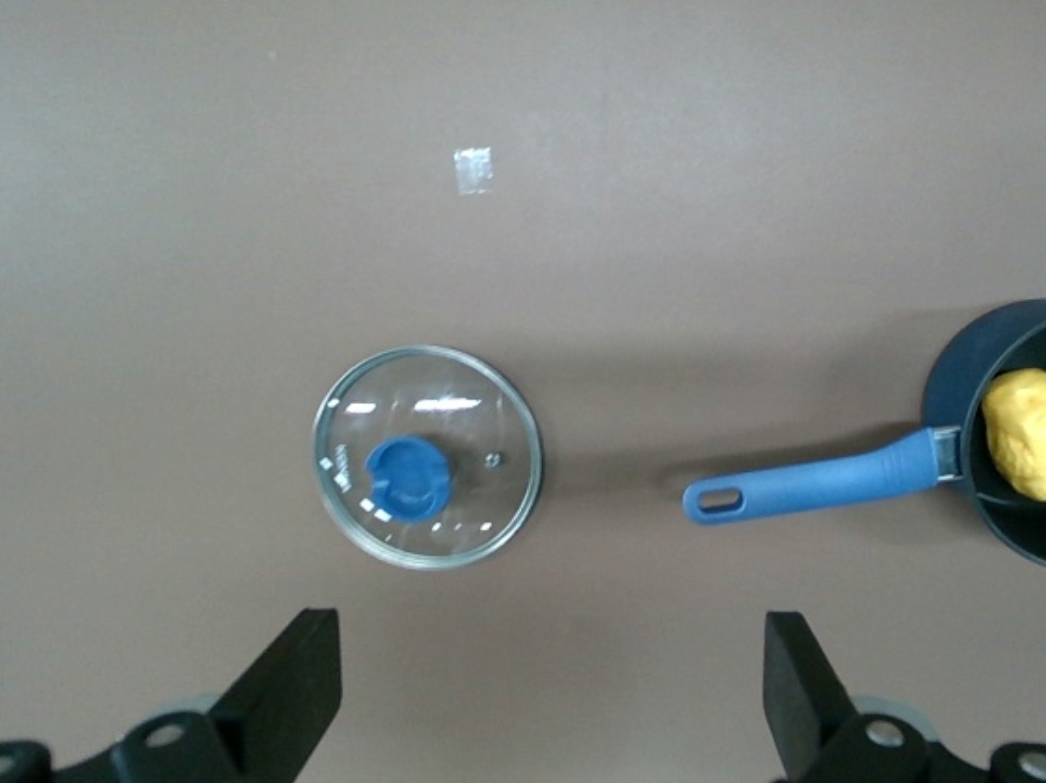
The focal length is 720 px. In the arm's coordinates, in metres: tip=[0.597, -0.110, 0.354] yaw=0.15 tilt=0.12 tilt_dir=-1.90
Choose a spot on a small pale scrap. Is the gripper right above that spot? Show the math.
Small pale scrap: pixel (475, 170)
Going straight down, the gripper lands at: (615, 340)
Offset right in the picture ≈ -0.095 m
Offset up in the picture ≈ 0.121 m
Picture right, in the arm's axes = (cos(yaw), sin(yaw)) = (cos(0.15), sin(0.15)) = (0.989, 0.149)
Picture up, in the arm's axes = (-sin(yaw), cos(yaw)) = (-0.149, 0.989)
Move = offset right * picture right + offset up * picture up = -0.095 * (0.989, 0.149) + 0.121 * (-0.149, 0.989) = (-0.112, 0.106) m
New position = tip + move = (0.597, -0.110) + (-0.112, 0.106) = (0.485, -0.004) m
Length of the move = sqrt((-0.112)^2 + 0.106^2) = 0.154 m
Lined up (within 0.02 m)? 0.154 >= 0.02, so no
